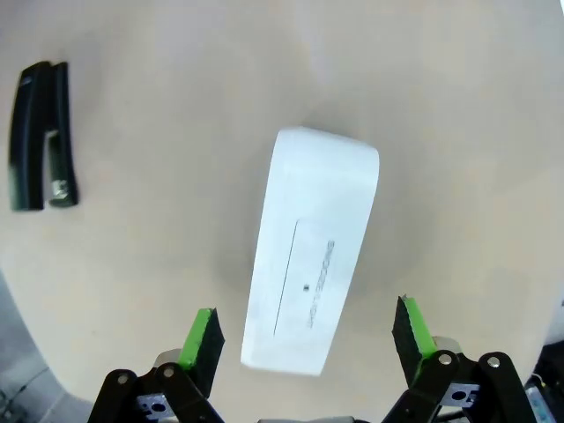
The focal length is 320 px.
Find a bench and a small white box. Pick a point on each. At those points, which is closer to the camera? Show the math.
Bench: pixel (176, 107), depth: about 19.9 cm
Small white box: pixel (312, 251), depth: about 14.2 cm
Depths: 14.2 < 19.9
Answer: small white box
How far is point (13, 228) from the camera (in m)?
0.250
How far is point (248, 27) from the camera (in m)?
0.177
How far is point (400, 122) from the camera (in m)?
0.188
